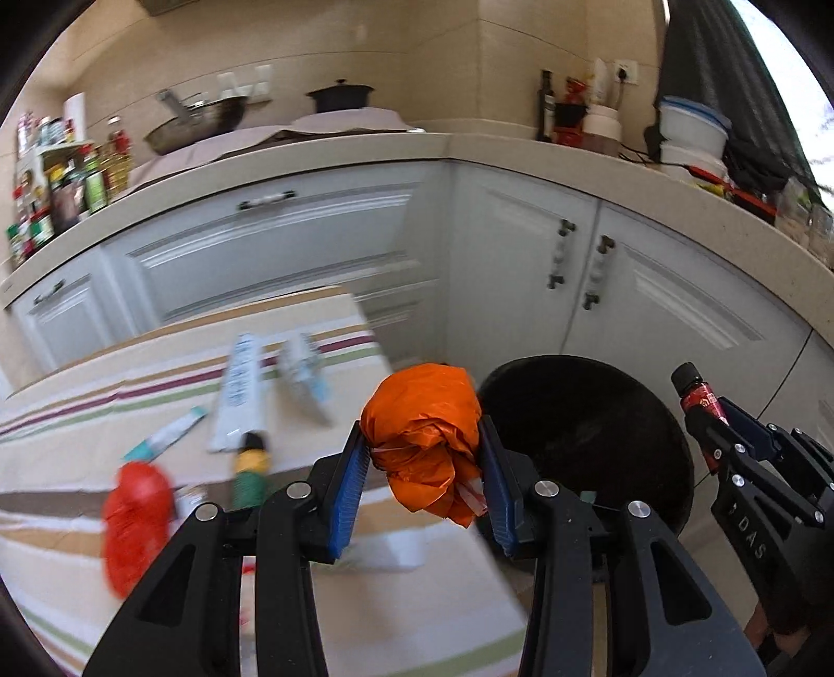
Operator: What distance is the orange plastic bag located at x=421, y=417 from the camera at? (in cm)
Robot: I'd say 9.4cm.
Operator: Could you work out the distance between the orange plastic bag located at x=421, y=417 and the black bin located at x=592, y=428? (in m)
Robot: The distance is about 0.390m.
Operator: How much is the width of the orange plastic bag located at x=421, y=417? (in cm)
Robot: Approximately 3.4cm.
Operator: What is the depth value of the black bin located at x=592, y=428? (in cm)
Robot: It's 39.0cm away.
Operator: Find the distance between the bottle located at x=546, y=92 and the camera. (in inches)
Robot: The depth is 24.2in.
